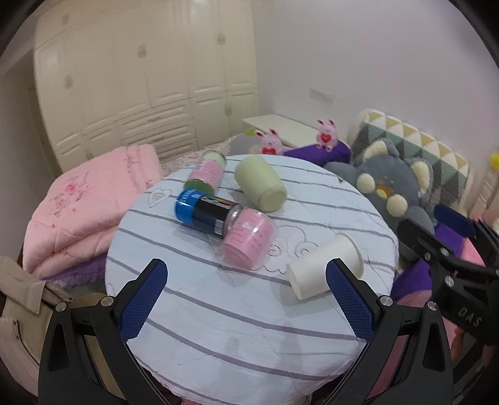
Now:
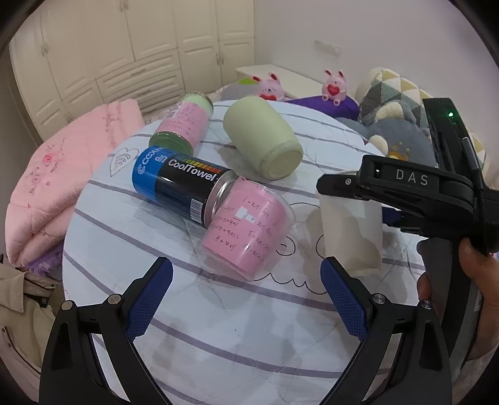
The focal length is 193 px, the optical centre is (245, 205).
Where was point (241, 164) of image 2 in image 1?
[246, 203]
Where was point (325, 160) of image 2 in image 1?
[306, 198]
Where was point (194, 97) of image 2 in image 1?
[213, 154]
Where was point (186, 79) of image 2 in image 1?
[197, 129]
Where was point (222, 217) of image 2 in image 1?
[234, 228]
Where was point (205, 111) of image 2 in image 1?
[221, 164]
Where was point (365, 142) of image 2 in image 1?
[341, 181]
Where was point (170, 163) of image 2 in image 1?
[202, 199]
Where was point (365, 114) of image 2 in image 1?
[355, 155]
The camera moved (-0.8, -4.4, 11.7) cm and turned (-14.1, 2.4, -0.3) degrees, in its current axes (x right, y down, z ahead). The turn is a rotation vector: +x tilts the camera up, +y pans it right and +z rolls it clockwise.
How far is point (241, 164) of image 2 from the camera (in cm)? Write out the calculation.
In image 1: (246, 203)
Lens distortion: small
Corrected for the turn = (246, 203) rotated by (14.1, -2.4, 0.3) degrees = (238, 154)
Shift in y = 154 - 164 = -10 px
Pixels from centre = 154 - 205 = -51 px
Depth = (focal length * move down - pixels from centre * move ahead) / shift = (193 * (-4.4) - (-51) * 11.7) / (-10) = (-849.2 - (-596.7)) / (-10) = -252.5 / (-10) = 25.2 cm
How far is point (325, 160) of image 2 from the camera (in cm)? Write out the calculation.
In image 1: (306, 198)
Lens distortion: too large to triangulate
Depth ≈ 26.4 cm
